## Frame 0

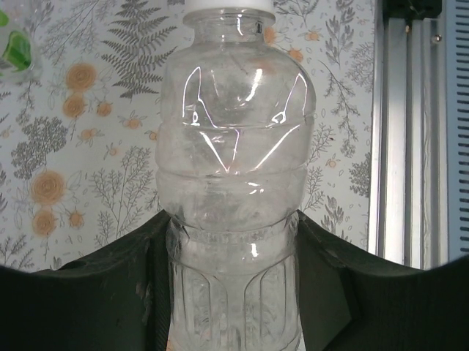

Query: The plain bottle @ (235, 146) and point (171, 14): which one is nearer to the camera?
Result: the plain bottle @ (235, 146)
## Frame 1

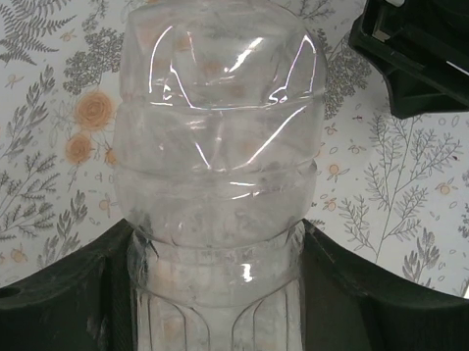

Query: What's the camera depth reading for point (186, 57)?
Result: 8.4 cm
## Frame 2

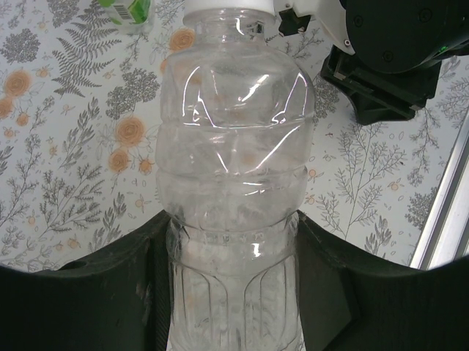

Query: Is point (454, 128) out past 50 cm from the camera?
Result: no
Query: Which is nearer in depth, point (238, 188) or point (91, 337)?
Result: point (91, 337)
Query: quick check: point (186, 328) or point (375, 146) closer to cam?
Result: point (186, 328)
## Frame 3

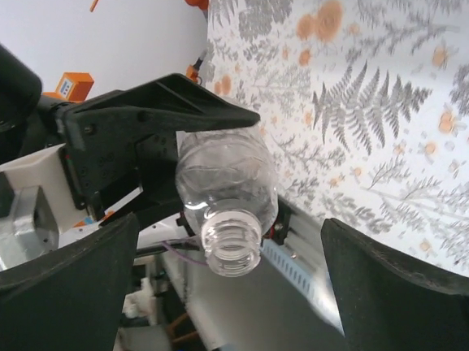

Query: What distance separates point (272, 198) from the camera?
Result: 18.7 cm
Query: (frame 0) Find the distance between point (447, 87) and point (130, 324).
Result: 43.2 cm
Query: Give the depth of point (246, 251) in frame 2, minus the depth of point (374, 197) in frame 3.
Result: -24.9 cm
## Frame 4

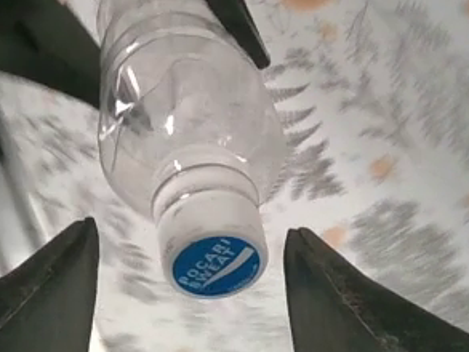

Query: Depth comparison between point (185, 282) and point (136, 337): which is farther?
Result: point (136, 337)
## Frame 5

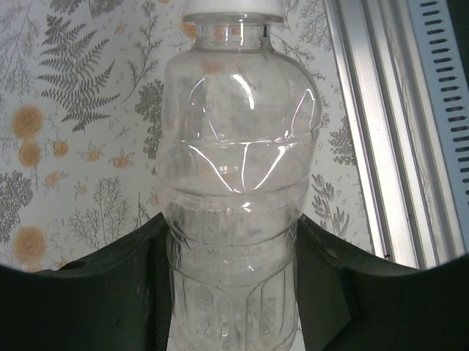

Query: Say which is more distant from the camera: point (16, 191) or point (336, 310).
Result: point (16, 191)
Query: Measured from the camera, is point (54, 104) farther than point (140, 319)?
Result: yes
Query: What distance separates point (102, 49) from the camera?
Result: 34.6 cm
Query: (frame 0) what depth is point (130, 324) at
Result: 7.8 cm
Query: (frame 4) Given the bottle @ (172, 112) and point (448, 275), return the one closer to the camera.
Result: the bottle @ (172, 112)
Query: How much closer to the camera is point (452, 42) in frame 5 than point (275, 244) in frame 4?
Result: 10.7 cm
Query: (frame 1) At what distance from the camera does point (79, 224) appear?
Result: 36.6 cm
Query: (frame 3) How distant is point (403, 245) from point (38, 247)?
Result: 33.0 cm
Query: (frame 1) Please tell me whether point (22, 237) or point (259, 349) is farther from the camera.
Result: point (22, 237)
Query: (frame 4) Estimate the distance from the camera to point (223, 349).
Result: 40.4 cm
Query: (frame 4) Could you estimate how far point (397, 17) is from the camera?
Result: 44.8 cm
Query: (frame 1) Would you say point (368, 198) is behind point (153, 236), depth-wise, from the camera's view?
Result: yes
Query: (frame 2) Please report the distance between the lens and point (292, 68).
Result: 10.6 cm
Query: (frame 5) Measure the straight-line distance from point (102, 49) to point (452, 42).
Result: 39.8 cm
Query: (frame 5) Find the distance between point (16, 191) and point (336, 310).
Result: 38.9 cm
